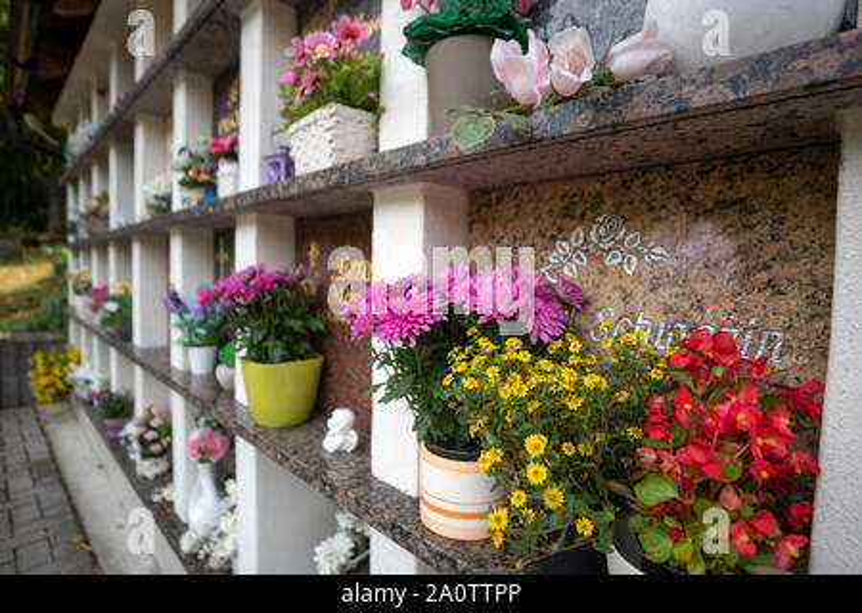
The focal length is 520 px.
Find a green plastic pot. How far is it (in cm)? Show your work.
Position in the image: (282, 391)
Edge pixels: (248, 399), (318, 380)
Span in the image = √((318 − 248)² + (399 − 380)²) = 73 px
Real span ≈ 14.0 cm
Distance = focal length × real span ÷ span in the image = 520 × 14.0 ÷ 73 = 99.7 cm
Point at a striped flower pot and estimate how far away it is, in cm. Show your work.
Position in the image: (454, 495)
Edge pixels: (424, 443), (479, 539)
Span in the image = √((479 − 424)² + (539 − 443)²) = 111 px
Real span ≈ 12.7 cm
Distance = focal length × real span ÷ span in the image = 520 × 12.7 ÷ 111 = 59.5 cm
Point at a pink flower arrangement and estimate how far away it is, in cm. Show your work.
Position in the image: (462, 297)
Edge pixels: (341, 313), (583, 297)
Span in the image = √((583 − 341)² + (313 − 297)²) = 243 px
Real span ≈ 26.9 cm
Distance = focal length × real span ÷ span in the image = 520 × 26.9 ÷ 243 = 57.6 cm
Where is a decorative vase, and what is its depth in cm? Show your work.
Position in the image: (458, 79)
Edge pixels: (433, 136), (477, 35)
Span in the image = √((477 − 433)² + (136 − 35)²) = 110 px
Real span ≈ 12.9 cm
Distance = focal length × real span ÷ span in the image = 520 × 12.9 ÷ 110 = 61.0 cm
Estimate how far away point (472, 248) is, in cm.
76.6
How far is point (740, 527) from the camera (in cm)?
39.8
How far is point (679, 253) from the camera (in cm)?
56.3
